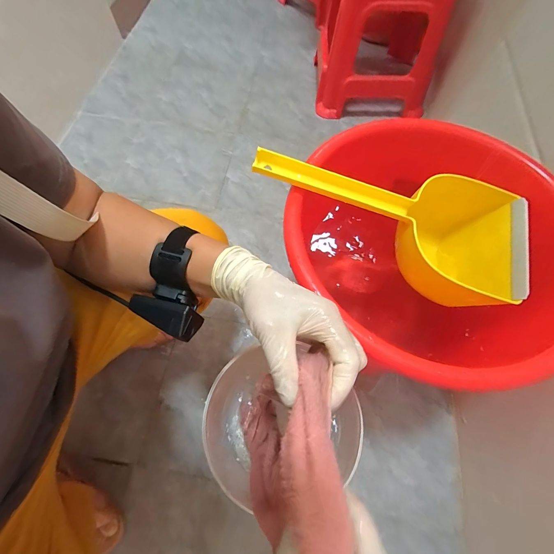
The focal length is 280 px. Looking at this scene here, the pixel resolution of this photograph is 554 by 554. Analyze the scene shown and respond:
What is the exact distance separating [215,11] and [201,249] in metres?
1.490

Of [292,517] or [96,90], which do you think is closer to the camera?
[292,517]

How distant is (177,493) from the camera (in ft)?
1.659

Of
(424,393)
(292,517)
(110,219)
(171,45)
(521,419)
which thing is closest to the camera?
(292,517)

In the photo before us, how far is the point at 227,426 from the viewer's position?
18.90 inches

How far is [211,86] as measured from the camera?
0.979m

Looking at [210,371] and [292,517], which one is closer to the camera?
[292,517]

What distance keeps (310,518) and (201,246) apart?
210 mm

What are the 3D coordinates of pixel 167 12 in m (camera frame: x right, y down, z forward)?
(-0.443, -1.073, 1.129)

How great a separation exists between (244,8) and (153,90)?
582mm

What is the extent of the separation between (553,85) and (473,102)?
0.877 ft

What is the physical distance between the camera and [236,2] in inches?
46.59

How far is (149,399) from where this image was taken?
22.48 inches

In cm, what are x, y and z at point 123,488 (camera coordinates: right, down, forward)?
(-28.0, 38.5, 50.6)

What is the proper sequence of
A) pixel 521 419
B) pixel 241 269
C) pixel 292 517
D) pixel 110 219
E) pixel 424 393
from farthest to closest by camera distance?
pixel 424 393 → pixel 521 419 → pixel 110 219 → pixel 241 269 → pixel 292 517

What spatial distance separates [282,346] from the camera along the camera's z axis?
20.0 cm

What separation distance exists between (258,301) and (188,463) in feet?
1.568

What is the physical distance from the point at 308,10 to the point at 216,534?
5.465 ft

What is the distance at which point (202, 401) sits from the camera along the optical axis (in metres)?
0.564

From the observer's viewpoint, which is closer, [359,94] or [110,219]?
[110,219]

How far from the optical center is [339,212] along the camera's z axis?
487 millimetres

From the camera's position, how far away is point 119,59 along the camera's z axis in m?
1.019

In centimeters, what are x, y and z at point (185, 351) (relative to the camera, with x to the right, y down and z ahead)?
(-20.0, 16.4, 61.1)
